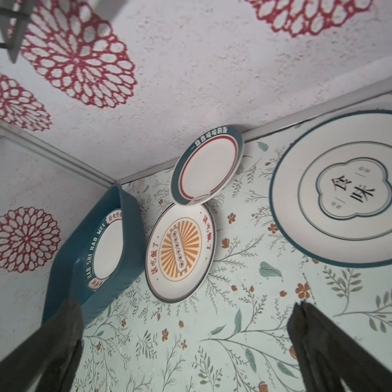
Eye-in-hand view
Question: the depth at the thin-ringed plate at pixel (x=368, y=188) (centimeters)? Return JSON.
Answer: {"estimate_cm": 25.1}

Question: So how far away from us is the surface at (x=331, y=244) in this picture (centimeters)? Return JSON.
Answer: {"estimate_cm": 25.3}

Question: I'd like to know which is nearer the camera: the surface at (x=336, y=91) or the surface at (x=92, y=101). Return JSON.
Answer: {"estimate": "surface at (x=336, y=91)"}

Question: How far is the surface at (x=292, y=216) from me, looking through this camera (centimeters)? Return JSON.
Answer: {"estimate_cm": 29.2}

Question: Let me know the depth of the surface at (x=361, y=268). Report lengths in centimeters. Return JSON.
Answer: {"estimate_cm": 23.3}

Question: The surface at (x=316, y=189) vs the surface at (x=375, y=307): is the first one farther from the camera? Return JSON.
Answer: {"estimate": true}

